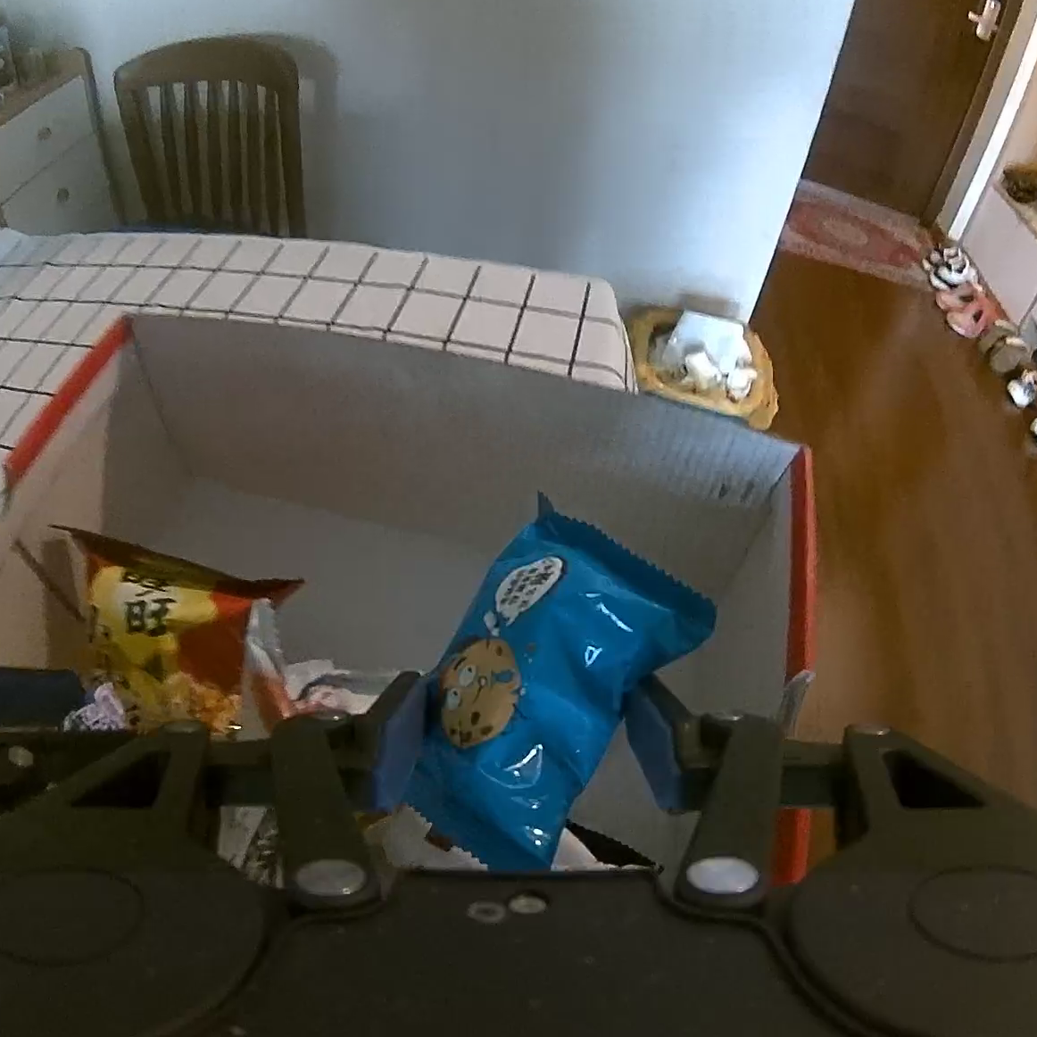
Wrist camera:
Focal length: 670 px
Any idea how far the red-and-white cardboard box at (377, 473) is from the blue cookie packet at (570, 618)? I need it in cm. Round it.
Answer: 16
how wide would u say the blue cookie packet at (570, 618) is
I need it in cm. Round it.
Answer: 4
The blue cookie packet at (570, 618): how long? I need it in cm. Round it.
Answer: 7
